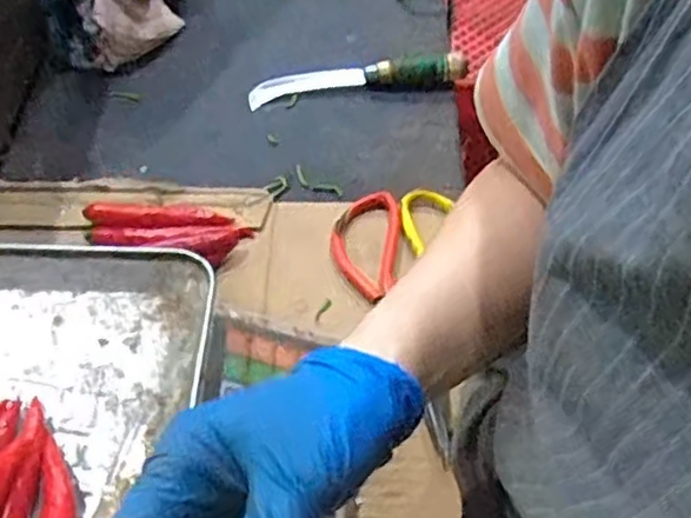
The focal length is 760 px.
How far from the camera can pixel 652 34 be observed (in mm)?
253

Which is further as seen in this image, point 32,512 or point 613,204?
point 32,512

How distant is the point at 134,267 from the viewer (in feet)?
1.47

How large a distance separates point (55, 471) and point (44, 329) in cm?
9.6

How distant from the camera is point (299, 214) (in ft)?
2.04

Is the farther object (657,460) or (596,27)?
(596,27)

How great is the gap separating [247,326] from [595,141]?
0.27 metres

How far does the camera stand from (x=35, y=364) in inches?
16.67

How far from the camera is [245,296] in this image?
1.853 ft

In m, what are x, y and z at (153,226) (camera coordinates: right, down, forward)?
(-0.147, -0.025, 0.591)

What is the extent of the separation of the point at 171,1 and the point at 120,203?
279mm

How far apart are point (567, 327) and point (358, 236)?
1.079 feet

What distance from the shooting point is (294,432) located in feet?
0.92

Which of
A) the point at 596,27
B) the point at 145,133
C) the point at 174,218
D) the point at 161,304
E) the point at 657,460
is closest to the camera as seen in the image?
the point at 657,460

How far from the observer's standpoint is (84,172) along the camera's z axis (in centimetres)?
64.6

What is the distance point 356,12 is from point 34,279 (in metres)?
0.49

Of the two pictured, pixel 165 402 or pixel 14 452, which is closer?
pixel 14 452

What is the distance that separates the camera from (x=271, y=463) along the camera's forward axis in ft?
0.89

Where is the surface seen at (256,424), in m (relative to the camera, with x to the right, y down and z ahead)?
(-0.033, 0.061, 0.282)

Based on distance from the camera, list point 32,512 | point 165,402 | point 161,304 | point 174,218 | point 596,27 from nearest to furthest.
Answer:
1. point 596,27
2. point 32,512
3. point 165,402
4. point 161,304
5. point 174,218

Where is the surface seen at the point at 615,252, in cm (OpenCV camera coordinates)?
(8.6, -0.2, 24.0)

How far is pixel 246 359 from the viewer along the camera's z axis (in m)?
0.47

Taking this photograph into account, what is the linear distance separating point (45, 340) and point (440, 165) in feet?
1.23
